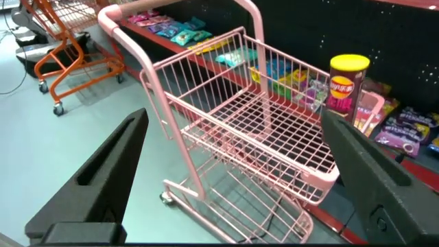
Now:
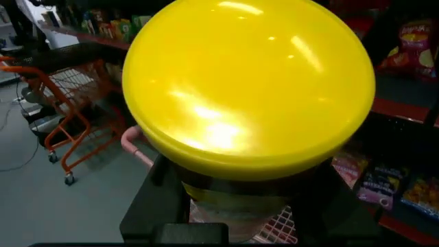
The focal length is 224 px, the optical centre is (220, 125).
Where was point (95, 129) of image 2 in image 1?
[92, 63]
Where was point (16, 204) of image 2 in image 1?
[0, 128]
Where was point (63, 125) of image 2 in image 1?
[55, 54]
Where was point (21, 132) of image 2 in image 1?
[12, 60]
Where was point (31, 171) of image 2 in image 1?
[19, 98]
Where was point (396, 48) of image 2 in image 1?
out of view
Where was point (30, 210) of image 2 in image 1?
[15, 135]
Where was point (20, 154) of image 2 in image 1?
[9, 81]
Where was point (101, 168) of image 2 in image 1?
[92, 102]
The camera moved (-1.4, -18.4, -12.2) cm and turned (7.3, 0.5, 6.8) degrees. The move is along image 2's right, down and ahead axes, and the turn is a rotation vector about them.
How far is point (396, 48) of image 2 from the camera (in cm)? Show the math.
In image 1: out of view, so can't triangulate
Depth ~ 68.7 cm
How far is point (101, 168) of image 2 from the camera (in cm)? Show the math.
In image 1: (92, 102)
Lens distortion: small
Without the rotation = (92, 102) rotated by (-7.3, -0.5, -6.8) degrees = (89, 146)
Shift in y = 146 - 168 = -22 px
Pixels from centre = 146 - 125 = 21 px
Depth = (focal length * move down - pixels from centre * move ahead) / shift = (224 * (-18.4) - 21 * (-12.2)) / (-22) = (-4121.6 - (-256.2)) / (-22) = -3865.4 / (-22) = 175.7 cm
